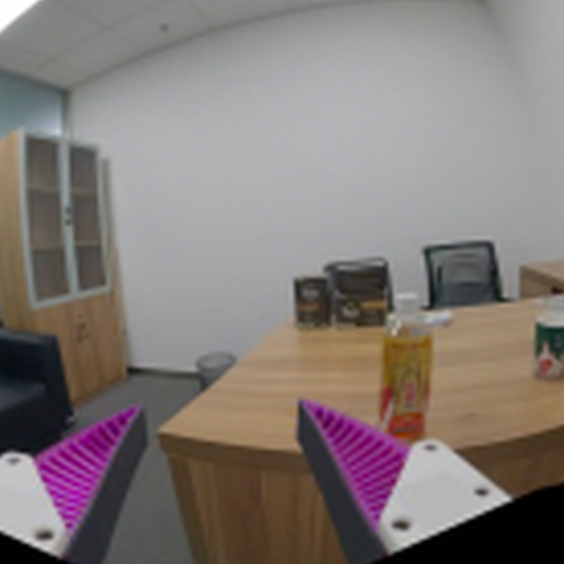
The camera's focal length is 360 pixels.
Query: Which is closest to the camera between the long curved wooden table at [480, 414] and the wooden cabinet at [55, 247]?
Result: the long curved wooden table
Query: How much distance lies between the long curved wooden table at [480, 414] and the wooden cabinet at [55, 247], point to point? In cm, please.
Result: Approximately 222.4cm.
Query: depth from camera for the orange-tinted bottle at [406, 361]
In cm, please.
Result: 42.3cm, roughly.
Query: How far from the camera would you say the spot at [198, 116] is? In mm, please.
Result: I'd estimate 2173mm.
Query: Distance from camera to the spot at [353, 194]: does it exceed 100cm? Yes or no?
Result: Yes
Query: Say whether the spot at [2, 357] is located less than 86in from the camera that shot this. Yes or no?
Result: Yes
